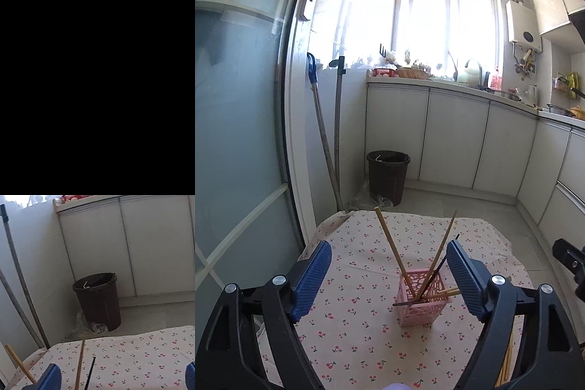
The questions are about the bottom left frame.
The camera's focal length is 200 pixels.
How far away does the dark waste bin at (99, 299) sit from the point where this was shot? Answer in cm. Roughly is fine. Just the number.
104

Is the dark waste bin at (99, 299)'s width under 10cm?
No

